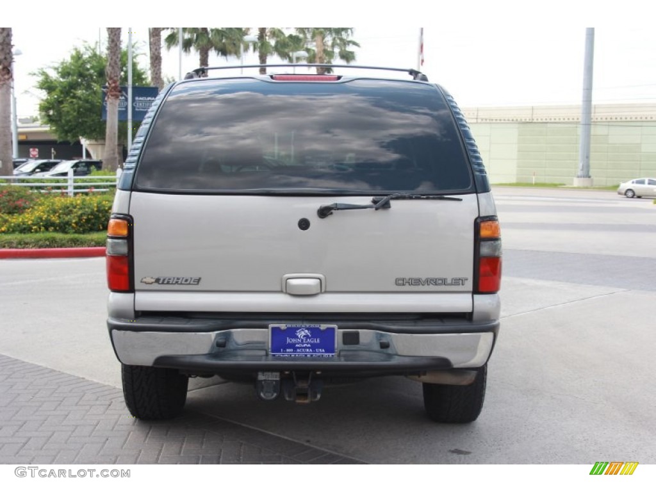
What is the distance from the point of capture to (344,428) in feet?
16.5

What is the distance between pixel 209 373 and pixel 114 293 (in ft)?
2.23

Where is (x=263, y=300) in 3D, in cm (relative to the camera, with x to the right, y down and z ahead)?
(-34, 29, 412)

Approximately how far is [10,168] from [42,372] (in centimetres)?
1516

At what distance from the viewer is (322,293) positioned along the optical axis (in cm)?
415

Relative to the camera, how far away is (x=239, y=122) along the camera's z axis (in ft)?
14.4

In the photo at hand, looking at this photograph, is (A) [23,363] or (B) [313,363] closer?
(B) [313,363]

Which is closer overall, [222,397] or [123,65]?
[222,397]

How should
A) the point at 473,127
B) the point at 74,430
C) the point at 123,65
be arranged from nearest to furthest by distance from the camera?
the point at 74,430 → the point at 123,65 → the point at 473,127

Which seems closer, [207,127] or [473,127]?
[207,127]

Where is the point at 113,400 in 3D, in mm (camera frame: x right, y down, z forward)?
(-1519, 1097, 5516)

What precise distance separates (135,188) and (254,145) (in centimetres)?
69

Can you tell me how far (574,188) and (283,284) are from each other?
55619 mm

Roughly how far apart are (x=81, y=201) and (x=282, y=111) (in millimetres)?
12159

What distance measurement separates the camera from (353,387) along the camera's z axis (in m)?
5.99

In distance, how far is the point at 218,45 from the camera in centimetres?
3988

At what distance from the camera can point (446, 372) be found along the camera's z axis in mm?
4375

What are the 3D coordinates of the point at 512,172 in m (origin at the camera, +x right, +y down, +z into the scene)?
(15.86, -6.35, 66.75)

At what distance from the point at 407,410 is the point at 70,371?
2791 mm

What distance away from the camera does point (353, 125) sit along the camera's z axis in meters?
4.37

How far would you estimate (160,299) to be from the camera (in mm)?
4129

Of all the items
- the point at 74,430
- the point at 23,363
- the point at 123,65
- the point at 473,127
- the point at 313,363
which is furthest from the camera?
the point at 473,127

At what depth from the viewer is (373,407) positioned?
5496 mm
